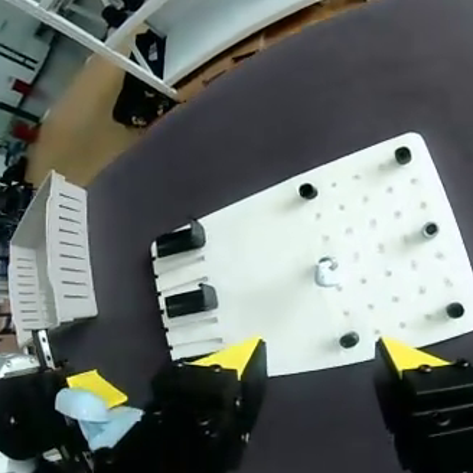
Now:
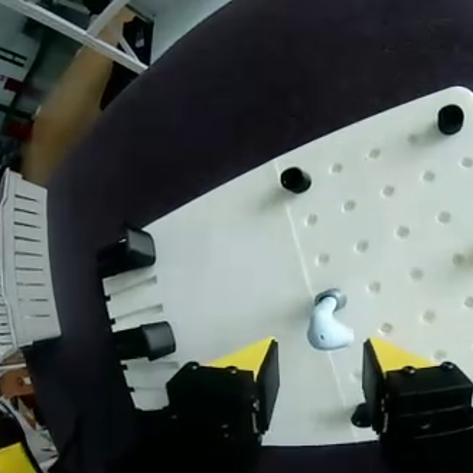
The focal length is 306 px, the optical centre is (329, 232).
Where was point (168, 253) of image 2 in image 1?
[215, 239]
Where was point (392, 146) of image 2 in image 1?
[368, 171]
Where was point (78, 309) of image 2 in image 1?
[118, 290]
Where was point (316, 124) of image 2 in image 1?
[321, 155]
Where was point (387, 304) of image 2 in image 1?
[363, 267]
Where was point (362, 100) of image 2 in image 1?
[351, 140]
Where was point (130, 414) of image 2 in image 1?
[165, 372]
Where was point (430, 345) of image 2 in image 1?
[390, 292]
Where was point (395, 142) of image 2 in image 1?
[370, 169]
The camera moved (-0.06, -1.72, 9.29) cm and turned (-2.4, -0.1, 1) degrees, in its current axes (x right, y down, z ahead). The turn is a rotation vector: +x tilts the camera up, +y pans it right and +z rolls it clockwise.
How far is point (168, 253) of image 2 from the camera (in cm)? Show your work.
Same point in image 1: (215, 239)
Lens distortion: too large to triangulate
Estimated depth ≈ 18.1 cm
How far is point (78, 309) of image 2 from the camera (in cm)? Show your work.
Same point in image 1: (118, 290)
Lens distortion: too large to triangulate
Estimated depth ≈ 23.5 cm
